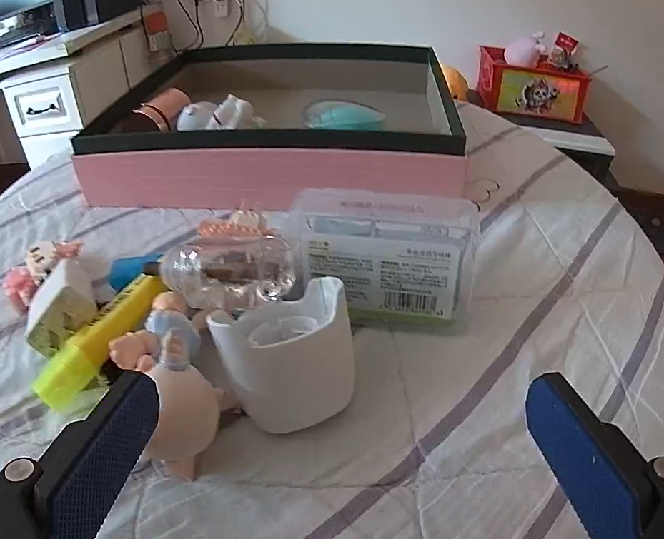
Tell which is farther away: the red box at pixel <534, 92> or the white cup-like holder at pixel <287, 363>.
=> The red box
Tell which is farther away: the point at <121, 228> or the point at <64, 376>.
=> The point at <121, 228>
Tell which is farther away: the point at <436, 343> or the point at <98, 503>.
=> The point at <436, 343>
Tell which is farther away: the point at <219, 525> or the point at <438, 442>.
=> The point at <438, 442>
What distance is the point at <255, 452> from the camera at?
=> 17 centimeters
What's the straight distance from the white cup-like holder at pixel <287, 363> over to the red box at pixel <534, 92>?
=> 129 centimeters
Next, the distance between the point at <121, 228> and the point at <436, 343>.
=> 22 centimeters
